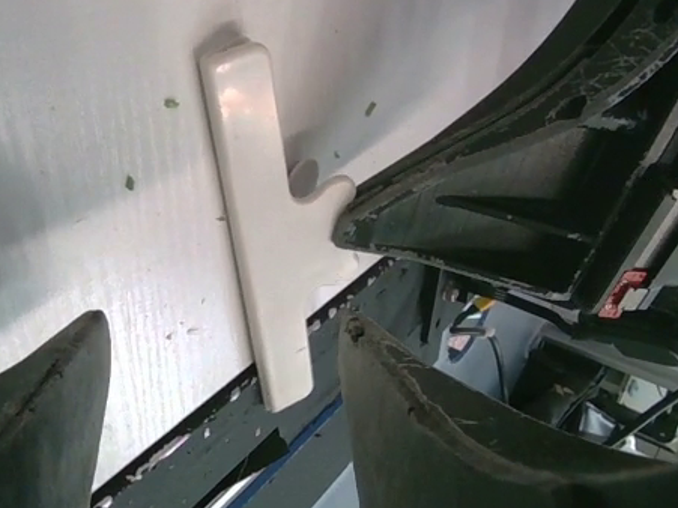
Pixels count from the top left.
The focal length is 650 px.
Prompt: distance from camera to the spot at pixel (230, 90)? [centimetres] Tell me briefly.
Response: Estimated at 17.5 cm.

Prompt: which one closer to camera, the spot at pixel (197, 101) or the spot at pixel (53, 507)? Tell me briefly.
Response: The spot at pixel (53, 507) sits closer.

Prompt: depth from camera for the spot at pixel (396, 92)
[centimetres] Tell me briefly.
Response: Roughly 27.6 cm.

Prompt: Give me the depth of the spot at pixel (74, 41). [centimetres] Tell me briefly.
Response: Maybe 13.2 cm.

